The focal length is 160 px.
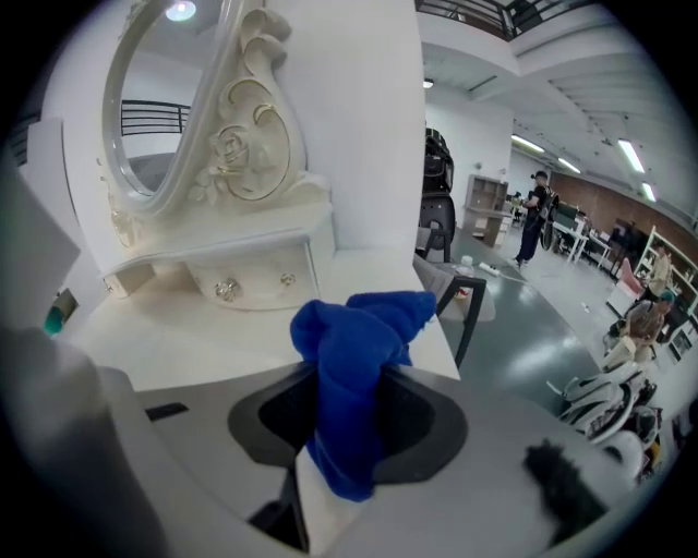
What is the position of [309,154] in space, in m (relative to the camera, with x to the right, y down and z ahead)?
(-0.064, -0.193, 0.209)

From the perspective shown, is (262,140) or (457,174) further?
(457,174)

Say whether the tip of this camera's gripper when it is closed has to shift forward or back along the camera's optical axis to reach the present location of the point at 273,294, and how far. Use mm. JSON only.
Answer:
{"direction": "forward", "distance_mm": 55}

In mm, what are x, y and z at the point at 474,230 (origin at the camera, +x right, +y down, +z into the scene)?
(2356, -971, 2638)

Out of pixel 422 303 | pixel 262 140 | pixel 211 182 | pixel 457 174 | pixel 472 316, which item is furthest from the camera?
pixel 457 174

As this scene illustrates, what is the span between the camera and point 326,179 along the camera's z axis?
0.222m

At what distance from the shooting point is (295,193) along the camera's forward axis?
0.672 feet

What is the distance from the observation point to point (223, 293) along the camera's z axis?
14.1 cm

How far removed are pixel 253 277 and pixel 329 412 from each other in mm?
134

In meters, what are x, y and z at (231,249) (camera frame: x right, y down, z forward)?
(-0.097, -0.026, 0.116)

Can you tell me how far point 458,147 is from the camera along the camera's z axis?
6.759 ft

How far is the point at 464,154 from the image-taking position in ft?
6.901

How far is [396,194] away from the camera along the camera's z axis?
0.241 m

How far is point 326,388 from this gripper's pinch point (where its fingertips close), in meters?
0.028

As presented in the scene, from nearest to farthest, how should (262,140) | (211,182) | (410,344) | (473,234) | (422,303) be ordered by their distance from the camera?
(422,303)
(410,344)
(262,140)
(211,182)
(473,234)

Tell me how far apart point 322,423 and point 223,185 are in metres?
0.318

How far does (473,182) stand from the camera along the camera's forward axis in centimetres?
228.1

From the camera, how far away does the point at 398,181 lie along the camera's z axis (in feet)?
0.750

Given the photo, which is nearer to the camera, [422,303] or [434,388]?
[434,388]

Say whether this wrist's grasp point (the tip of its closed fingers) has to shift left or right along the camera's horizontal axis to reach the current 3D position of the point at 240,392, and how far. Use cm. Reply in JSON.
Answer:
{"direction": "left", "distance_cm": 4.1}

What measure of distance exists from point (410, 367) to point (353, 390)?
3.5 centimetres

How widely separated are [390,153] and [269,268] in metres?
0.232

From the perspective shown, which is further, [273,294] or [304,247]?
[273,294]

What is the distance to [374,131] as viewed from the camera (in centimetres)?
18.5

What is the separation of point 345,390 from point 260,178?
10.30 inches

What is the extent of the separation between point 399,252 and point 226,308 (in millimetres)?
281

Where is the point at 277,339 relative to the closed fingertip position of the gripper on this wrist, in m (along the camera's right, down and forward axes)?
(-0.064, 0.003, 0.040)
